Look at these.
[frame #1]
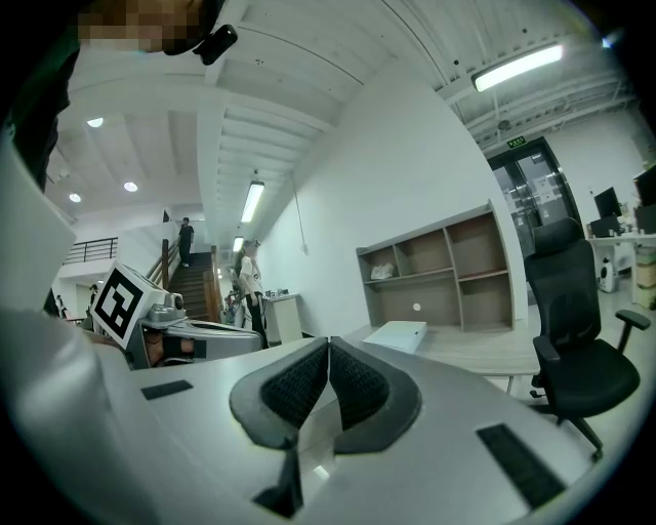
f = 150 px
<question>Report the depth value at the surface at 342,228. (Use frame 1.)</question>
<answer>About 1.49 m</answer>
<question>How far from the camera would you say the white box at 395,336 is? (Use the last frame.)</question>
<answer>About 0.73 m</answer>
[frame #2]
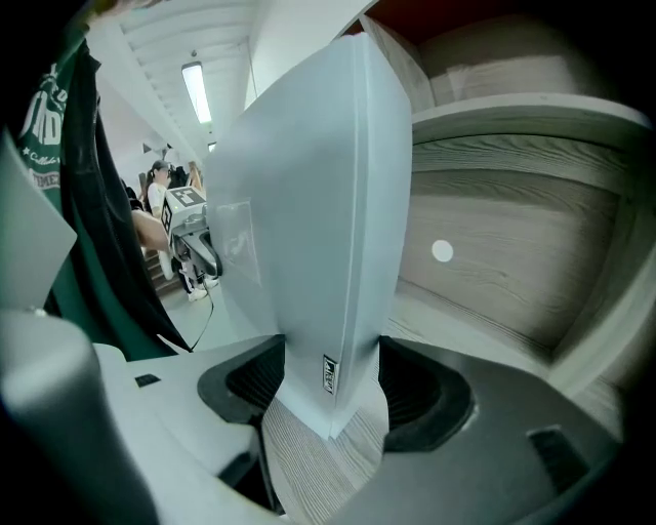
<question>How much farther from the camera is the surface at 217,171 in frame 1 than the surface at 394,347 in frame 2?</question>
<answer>1.74 m</answer>
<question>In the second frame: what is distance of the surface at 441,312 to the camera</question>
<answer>About 0.29 m</answer>
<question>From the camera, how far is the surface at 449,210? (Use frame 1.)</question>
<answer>About 0.74 m</answer>
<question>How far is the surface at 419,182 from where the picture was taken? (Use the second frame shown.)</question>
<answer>About 0.28 m</answer>
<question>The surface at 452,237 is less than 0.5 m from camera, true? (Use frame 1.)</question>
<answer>No</answer>
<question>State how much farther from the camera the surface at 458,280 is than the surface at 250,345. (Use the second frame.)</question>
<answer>About 0.21 m</answer>
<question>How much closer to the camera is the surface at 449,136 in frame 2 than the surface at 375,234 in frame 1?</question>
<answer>1.02 m</answer>
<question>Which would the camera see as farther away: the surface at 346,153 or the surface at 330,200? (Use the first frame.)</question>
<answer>The surface at 330,200</answer>
